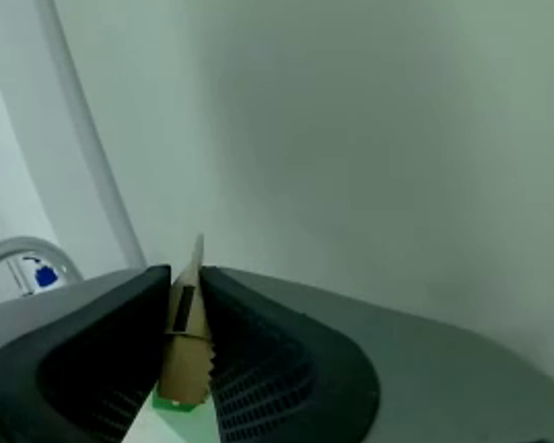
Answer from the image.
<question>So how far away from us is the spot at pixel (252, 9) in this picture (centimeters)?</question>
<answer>26.7 cm</answer>
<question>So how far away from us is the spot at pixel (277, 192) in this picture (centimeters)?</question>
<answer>37.9 cm</answer>
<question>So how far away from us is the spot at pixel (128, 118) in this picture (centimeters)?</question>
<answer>45.4 cm</answer>
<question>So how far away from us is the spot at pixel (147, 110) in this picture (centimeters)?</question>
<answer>42.1 cm</answer>
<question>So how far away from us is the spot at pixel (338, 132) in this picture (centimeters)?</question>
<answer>30.4 cm</answer>
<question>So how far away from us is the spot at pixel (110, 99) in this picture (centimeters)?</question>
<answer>45.8 cm</answer>
